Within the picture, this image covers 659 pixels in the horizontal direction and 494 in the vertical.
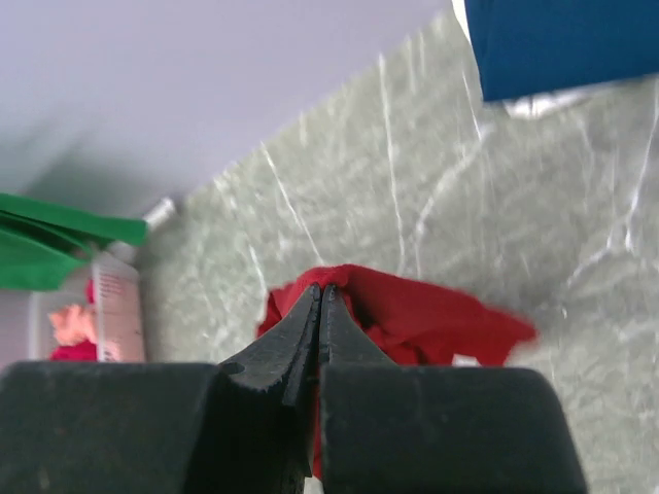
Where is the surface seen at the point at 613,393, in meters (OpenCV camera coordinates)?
(0.258, 0.139, 0.375)

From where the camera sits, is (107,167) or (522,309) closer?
(522,309)

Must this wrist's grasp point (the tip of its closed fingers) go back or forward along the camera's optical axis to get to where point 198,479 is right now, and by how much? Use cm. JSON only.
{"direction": "back", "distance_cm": 11.7}

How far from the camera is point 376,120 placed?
576 millimetres

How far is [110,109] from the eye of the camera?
0.556 m

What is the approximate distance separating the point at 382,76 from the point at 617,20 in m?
0.286

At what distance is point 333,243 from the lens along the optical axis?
0.577m

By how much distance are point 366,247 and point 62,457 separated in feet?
1.708

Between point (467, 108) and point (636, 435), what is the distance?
0.386 metres

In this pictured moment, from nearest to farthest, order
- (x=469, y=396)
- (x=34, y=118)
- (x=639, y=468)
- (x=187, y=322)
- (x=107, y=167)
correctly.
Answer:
1. (x=469, y=396)
2. (x=639, y=468)
3. (x=34, y=118)
4. (x=107, y=167)
5. (x=187, y=322)

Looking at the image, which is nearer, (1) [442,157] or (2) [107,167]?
(1) [442,157]

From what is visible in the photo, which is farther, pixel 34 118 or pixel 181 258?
pixel 181 258

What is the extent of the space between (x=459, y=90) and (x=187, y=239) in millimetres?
532

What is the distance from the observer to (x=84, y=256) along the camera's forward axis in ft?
2.182

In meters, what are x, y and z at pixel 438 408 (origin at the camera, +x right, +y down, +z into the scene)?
(0.008, 0.013, 0.032)

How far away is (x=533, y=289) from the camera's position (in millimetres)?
428

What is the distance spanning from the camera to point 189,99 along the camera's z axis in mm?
577

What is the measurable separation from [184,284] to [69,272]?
218 millimetres

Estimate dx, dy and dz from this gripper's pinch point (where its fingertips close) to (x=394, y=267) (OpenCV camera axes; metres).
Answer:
(0.079, 0.010, 0.369)

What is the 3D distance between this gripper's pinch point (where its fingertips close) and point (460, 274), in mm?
355

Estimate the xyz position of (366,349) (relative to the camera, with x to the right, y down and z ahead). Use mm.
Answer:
(6, 23, 88)

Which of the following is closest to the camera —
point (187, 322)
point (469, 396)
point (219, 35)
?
point (469, 396)

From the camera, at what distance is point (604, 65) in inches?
15.41

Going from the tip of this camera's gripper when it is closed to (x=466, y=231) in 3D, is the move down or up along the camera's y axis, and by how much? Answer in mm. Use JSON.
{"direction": "up", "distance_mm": 35}

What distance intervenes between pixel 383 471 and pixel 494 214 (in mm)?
472

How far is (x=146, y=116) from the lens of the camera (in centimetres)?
58.7

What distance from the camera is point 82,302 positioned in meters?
0.859
